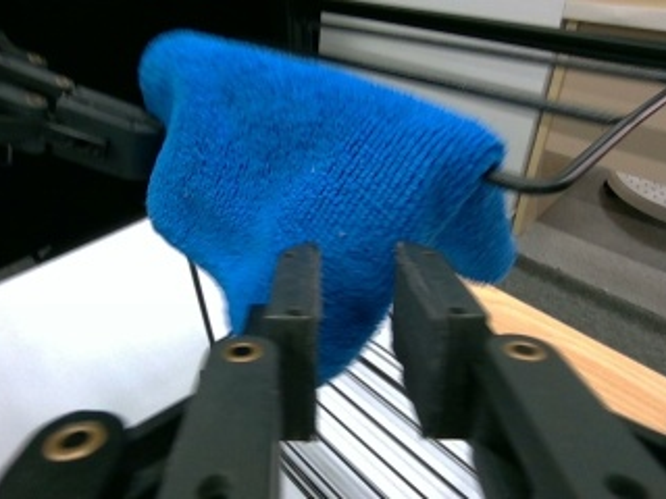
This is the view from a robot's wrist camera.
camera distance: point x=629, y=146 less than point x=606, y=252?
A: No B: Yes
B
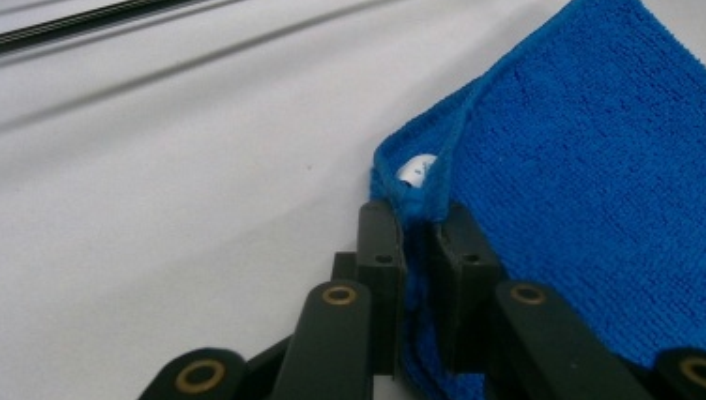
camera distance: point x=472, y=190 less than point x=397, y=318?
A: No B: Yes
A
